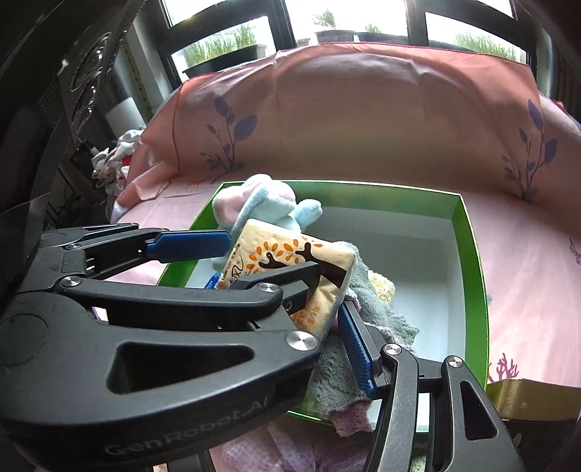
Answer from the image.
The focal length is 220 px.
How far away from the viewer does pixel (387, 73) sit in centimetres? 24.5 centimetres, roughly.
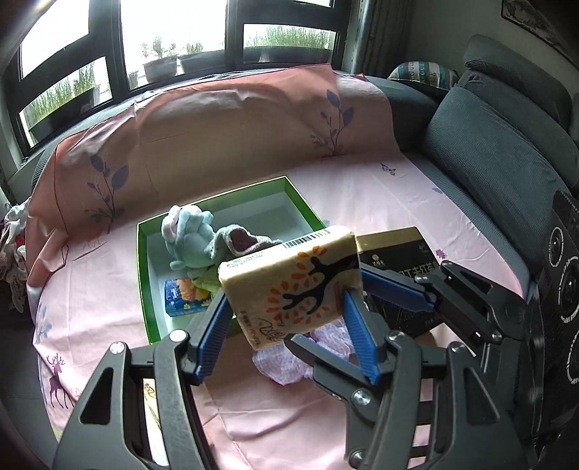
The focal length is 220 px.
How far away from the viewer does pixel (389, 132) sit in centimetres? 60.8 centimetres, roughly.
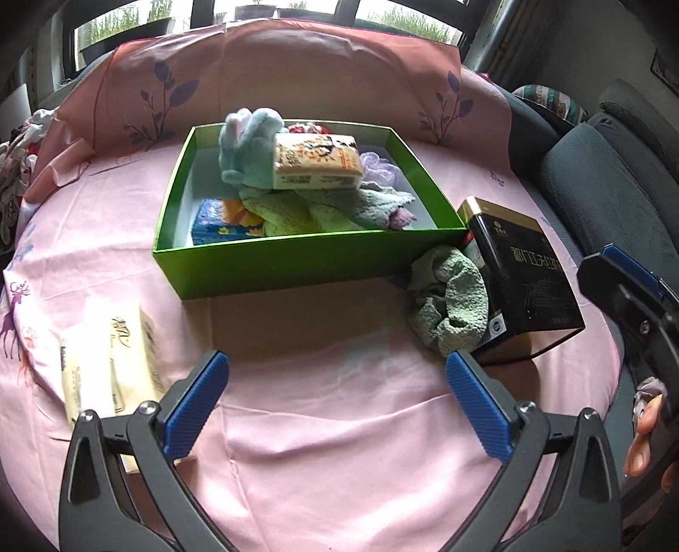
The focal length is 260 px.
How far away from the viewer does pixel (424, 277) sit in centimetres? 23.2 centimetres, roughly.
